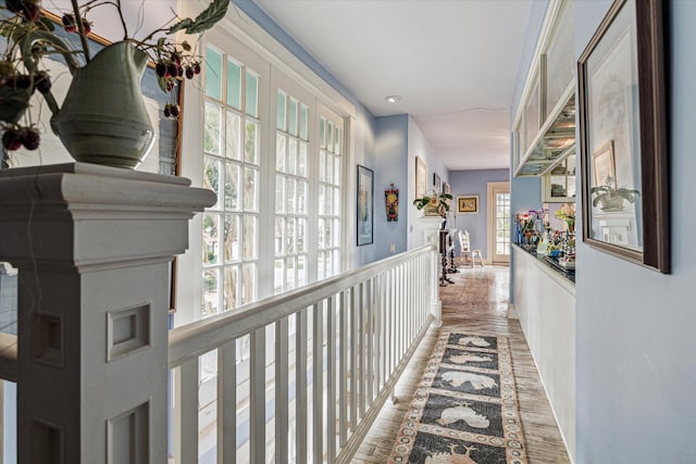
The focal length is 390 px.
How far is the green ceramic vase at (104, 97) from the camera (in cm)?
52.6
